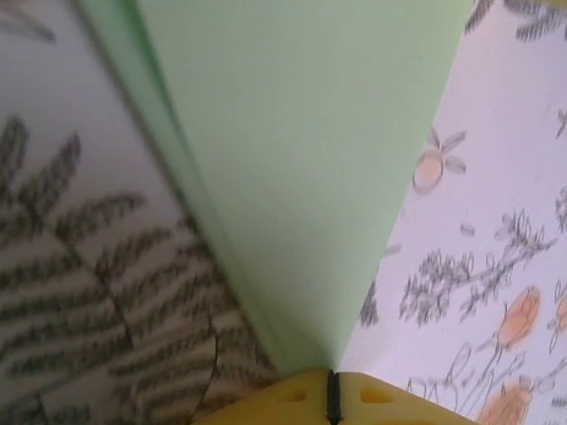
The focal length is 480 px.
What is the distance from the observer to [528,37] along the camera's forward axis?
98 mm

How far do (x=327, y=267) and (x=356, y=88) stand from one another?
32 mm

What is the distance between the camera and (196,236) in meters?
0.072

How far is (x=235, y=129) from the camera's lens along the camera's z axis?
2.81 inches

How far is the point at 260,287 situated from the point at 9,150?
4.1cm

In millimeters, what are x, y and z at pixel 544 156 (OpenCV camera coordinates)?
(65, -14, 114)

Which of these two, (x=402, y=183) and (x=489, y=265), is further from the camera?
(x=489, y=265)

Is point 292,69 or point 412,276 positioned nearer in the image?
point 292,69

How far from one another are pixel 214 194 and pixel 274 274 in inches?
0.75

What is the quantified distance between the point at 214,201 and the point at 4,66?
30 millimetres

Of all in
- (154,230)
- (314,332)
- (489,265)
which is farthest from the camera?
(489,265)

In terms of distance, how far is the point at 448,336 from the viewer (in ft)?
0.374

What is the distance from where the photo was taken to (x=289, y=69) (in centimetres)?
7.3

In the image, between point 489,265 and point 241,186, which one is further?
point 489,265

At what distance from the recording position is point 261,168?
0.075 m

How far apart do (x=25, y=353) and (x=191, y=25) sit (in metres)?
0.048

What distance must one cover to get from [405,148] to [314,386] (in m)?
0.047

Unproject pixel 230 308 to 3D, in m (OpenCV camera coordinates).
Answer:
(-0.008, 0.016, 0.079)

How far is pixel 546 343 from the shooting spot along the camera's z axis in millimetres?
145

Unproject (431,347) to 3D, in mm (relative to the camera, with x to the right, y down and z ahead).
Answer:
(36, 32, 111)

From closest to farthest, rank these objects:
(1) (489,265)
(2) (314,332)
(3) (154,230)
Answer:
1. (3) (154,230)
2. (2) (314,332)
3. (1) (489,265)

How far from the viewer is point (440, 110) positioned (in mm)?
91

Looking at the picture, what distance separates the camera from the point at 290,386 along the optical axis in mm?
83
